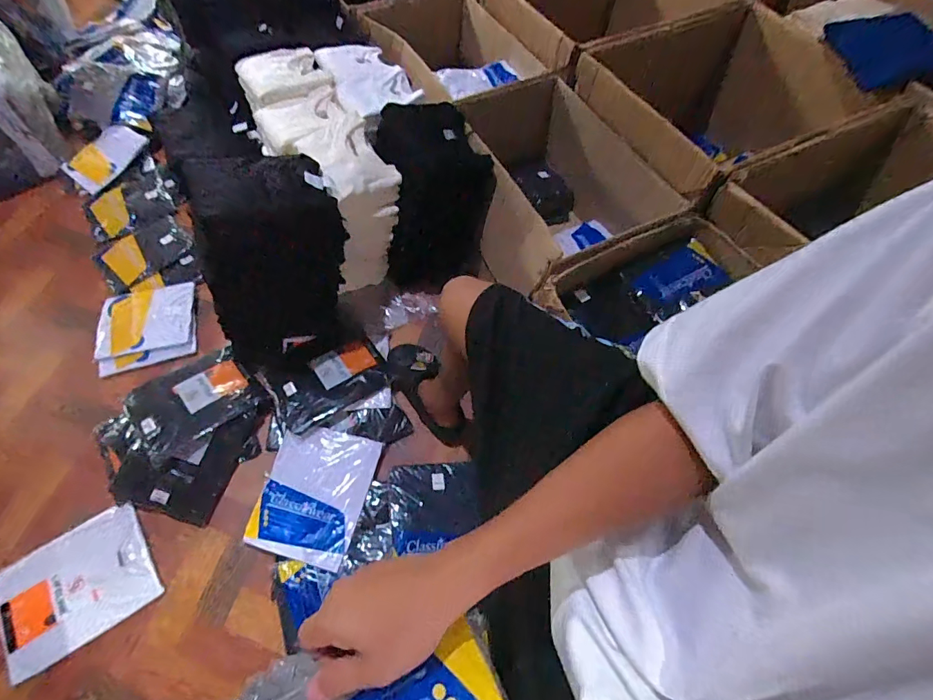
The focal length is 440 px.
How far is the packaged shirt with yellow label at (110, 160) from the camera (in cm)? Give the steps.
Edges: (74, 185), (136, 130)
True size: about 27.1 cm
Size in pixels = sqrt((136 - 74)^2 + (185 - 130)^2) = 83 px
Depth = focal length * true size / size in pixels = 440 * 27.1 / 83 = 143.7 cm
